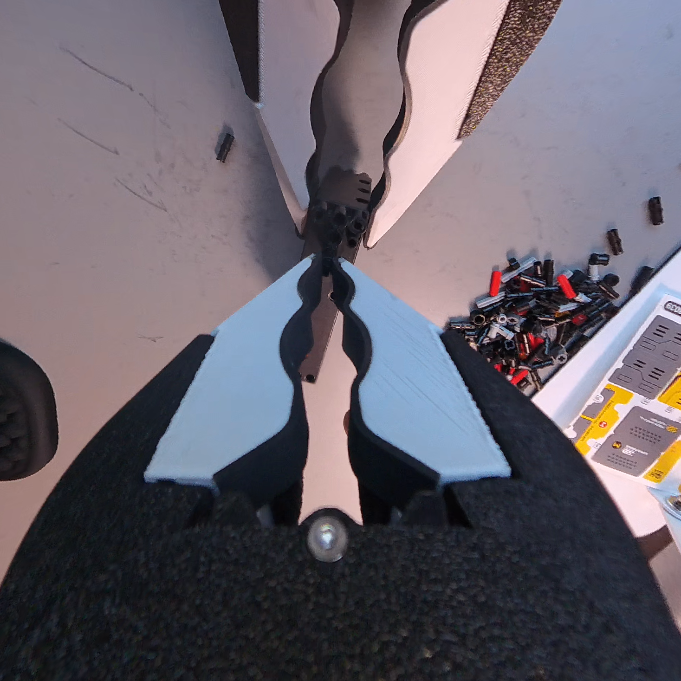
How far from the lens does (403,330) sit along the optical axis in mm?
98

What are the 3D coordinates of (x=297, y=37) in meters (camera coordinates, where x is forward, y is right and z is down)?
(0.103, -0.013, -0.093)

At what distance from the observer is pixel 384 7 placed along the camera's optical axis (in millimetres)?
171

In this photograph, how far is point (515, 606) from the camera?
50 millimetres

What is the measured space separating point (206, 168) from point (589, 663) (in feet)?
0.79

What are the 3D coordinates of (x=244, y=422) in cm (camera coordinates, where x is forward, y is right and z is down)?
(7.5, -1.9, 1.5)

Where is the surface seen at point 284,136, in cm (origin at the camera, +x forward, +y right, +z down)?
(12.8, -2.1, -7.6)

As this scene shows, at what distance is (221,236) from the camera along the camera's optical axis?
0.23m

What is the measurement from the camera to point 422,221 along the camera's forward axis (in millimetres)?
223

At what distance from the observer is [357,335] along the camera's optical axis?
0.335 feet

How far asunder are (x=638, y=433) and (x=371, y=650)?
30.8 centimetres

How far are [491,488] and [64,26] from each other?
0.924 feet

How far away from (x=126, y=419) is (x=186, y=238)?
186 millimetres

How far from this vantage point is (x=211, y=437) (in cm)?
7.2

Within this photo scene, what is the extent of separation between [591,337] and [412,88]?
0.711 ft

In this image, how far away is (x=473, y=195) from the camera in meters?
0.21

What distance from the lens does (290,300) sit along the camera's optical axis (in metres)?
0.11

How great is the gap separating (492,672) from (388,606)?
0.01 meters
